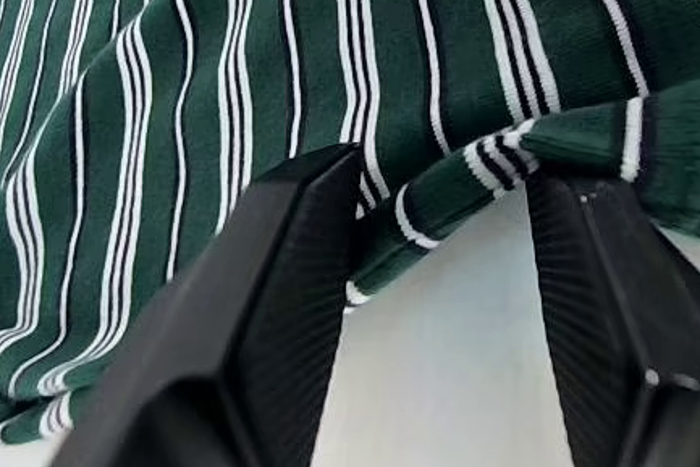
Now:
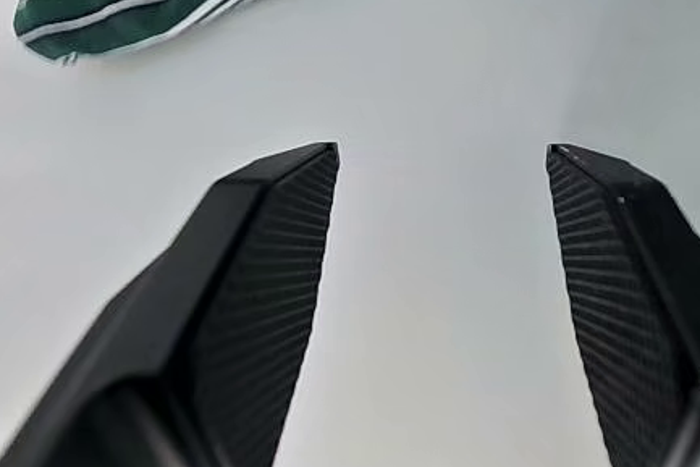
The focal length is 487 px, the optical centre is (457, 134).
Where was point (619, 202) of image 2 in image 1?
on the gripper
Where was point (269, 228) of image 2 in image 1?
on the gripper
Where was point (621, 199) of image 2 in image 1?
on the gripper
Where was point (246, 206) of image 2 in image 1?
on the gripper
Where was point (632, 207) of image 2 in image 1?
on the gripper
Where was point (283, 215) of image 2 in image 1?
on the gripper
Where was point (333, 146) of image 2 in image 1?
on the gripper
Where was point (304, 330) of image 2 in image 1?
on the gripper
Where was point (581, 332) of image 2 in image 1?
on the gripper
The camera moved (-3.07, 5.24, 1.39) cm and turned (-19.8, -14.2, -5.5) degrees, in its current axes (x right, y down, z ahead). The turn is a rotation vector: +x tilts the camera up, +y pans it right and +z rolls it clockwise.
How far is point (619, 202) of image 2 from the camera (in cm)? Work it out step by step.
Match in image 1: it moves with the camera, so can't triangulate
Estimated depth ≈ 6.6 cm
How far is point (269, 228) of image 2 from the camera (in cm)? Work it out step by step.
Match in image 1: it moves with the camera, so can't triangulate
Estimated depth ≈ 6.8 cm
